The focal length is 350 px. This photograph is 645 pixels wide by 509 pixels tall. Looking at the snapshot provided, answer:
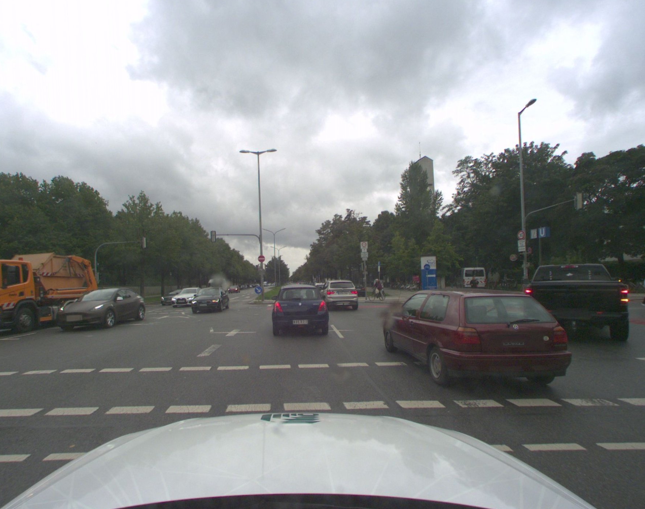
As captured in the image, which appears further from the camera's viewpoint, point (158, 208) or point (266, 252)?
point (158, 208)

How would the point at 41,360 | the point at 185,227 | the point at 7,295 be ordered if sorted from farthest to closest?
the point at 185,227 > the point at 7,295 > the point at 41,360

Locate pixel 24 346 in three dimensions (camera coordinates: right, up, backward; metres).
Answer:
(-8.48, -2.58, -9.01)

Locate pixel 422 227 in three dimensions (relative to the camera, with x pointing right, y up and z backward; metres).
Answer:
(15.79, 4.24, -59.93)

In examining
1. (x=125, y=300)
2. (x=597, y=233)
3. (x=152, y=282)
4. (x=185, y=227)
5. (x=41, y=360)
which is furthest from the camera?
(x=152, y=282)

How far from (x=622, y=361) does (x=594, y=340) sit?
92.7 inches

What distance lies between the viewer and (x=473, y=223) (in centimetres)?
4287

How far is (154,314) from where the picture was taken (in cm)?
2004

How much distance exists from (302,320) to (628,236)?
3735 centimetres

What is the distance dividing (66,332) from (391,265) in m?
43.8

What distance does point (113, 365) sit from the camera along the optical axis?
6.31 m

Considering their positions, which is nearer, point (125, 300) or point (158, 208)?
point (125, 300)

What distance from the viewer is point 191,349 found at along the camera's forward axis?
8127 millimetres

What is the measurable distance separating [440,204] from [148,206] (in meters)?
46.2

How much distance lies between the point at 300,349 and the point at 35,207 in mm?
38461

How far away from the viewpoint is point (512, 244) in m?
41.2

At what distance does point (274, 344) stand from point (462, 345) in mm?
5075

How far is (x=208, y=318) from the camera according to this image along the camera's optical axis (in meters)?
15.5

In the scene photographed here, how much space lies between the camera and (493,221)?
44.8 metres

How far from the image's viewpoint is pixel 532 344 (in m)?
4.57

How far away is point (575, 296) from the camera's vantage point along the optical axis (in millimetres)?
9062

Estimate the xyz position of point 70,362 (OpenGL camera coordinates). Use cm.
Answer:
(-519, -219, -661)
